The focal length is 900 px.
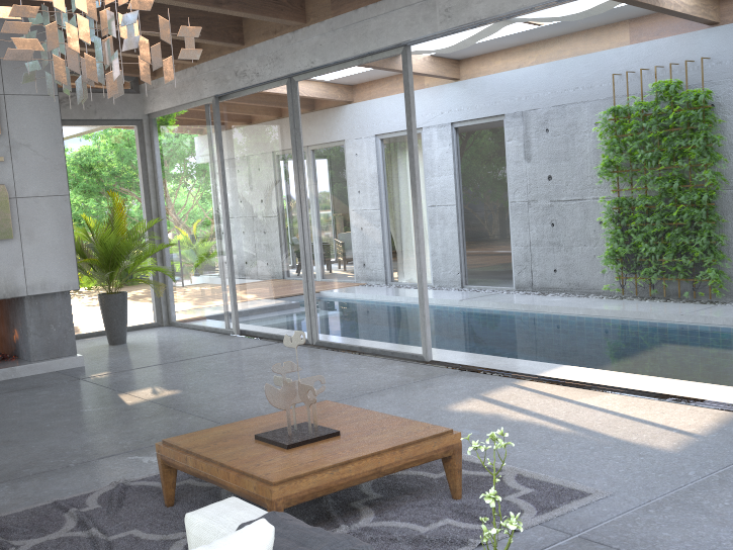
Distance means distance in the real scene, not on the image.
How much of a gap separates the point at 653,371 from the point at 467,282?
6.54 meters

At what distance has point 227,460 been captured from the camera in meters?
4.01

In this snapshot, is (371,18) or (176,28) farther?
(176,28)

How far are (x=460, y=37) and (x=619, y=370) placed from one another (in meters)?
5.54

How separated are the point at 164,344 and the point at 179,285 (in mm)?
1472

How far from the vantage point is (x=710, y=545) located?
3.49m

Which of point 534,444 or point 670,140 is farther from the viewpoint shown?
point 670,140

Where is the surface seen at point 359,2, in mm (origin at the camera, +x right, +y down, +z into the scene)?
(-59, -2360, 7823)

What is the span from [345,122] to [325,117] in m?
0.34

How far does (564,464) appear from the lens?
15.3 ft

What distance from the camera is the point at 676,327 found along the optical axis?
904cm

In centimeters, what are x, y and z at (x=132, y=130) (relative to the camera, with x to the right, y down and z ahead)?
(-298, -184, 1162)

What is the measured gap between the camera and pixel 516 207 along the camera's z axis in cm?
1243

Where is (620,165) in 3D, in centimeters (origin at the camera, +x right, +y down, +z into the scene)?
(307, -133, 1076)

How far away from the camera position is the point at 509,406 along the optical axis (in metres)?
6.01

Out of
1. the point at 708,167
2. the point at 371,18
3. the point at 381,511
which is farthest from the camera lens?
the point at 708,167

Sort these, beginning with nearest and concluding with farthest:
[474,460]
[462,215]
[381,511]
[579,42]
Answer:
1. [381,511]
2. [474,460]
3. [579,42]
4. [462,215]

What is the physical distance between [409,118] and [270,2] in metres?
1.78

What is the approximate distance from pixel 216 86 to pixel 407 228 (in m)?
3.39

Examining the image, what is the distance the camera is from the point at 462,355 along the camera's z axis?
318 inches

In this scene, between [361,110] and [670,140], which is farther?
[670,140]

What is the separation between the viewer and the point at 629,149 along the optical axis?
10608 mm

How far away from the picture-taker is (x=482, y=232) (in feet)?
43.0
